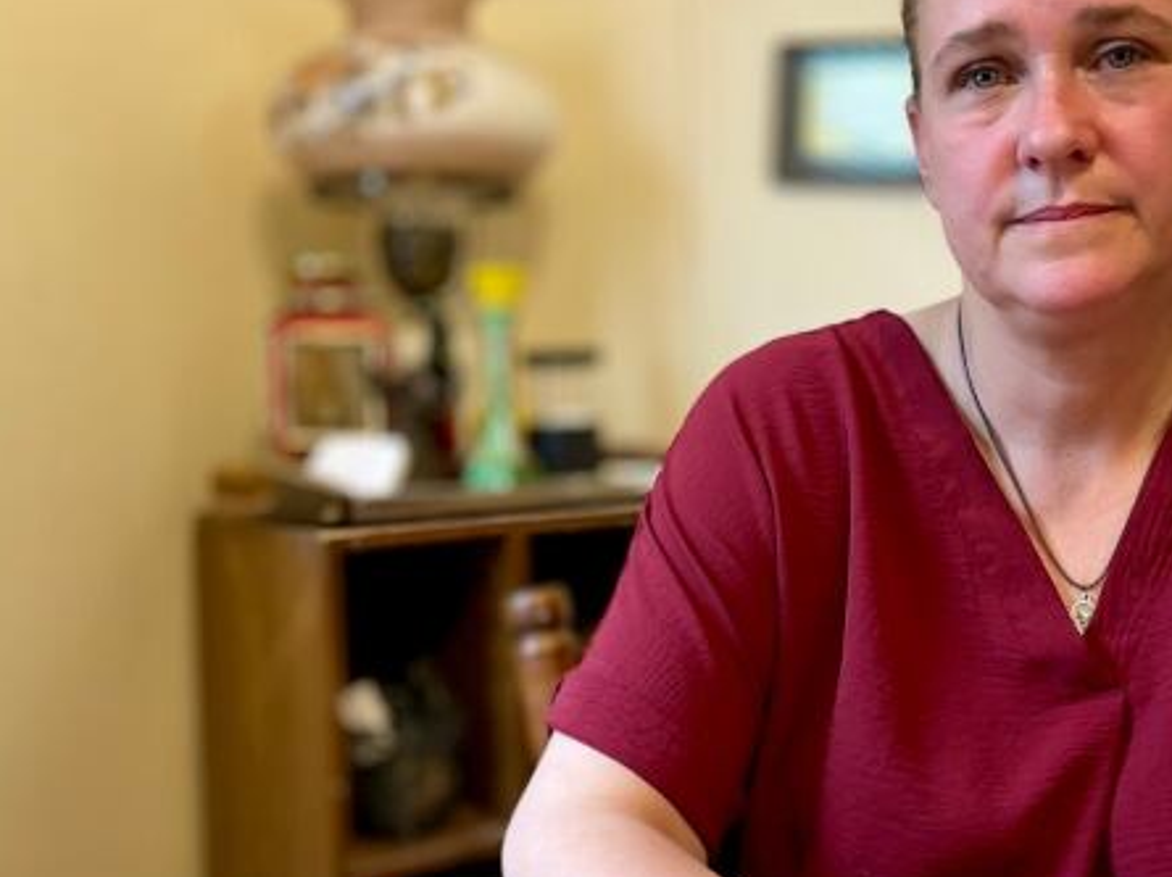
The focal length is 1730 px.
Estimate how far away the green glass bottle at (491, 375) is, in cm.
216.4
